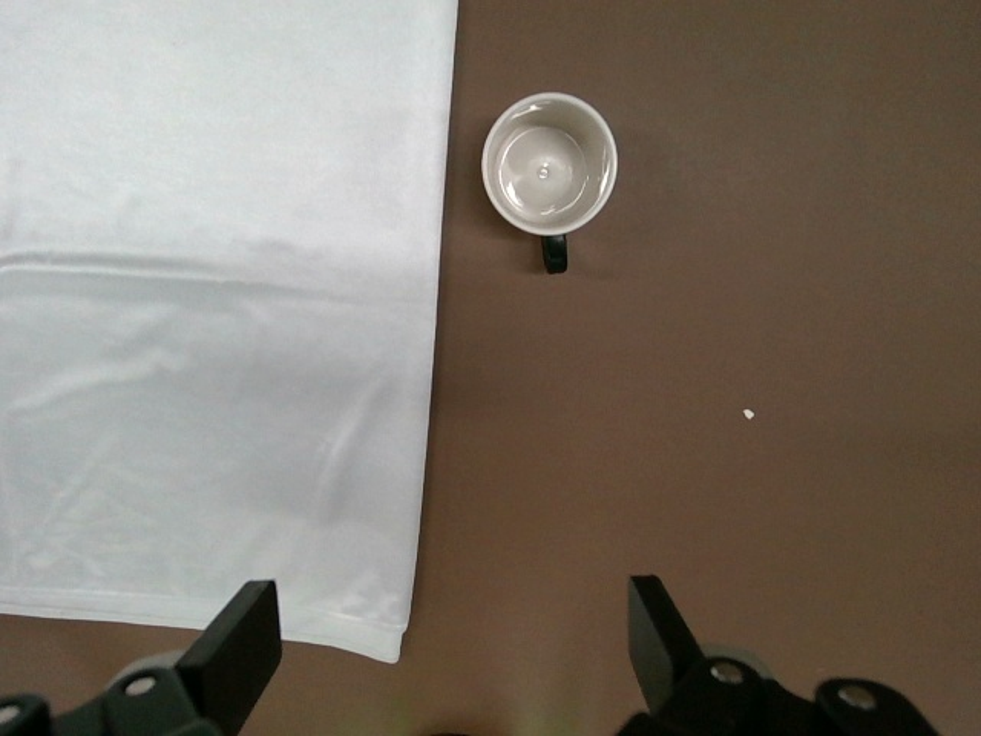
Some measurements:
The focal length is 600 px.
Compared with the jaws, the white mug @ (549, 149) is further to the right in the image.
The small black handle @ (554, 244) is offset from the white mug @ (549, 149), in the camera's directions, by 0.3 centimeters to the right, 8.0 centimeters down and 0.7 centimeters back.
